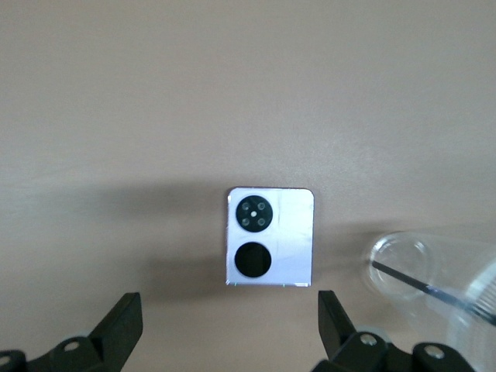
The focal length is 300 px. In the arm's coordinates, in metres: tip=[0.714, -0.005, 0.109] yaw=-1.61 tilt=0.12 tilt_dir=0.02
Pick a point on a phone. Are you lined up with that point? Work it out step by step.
Phone: at (270, 238)
Where the gripper would land: (237, 254)
Gap right in the image ≈ 0.031 m
Gap up in the image ≈ 0.013 m
Image right, in the arm's axes = (cos(yaw), sin(yaw)) = (cos(-1.61), sin(-1.61)) = (-0.039, -0.999)
Image up, in the arm's axes = (-sin(yaw), cos(yaw)) = (0.999, -0.039)
Move = gap right × image right + gap up × image up = 0.031 × (-0.039, -0.999) + 0.013 × (0.999, -0.039) = (0.012, -0.031) m
New position = tip + move = (0.714, -0.005) + (0.012, -0.031) = (0.726, -0.036) m
Length of the move = √(0.012² + (-0.031)²) = 0.033 m
Lined up (within 0.02 m)? 0.033 ≥ 0.02, so no
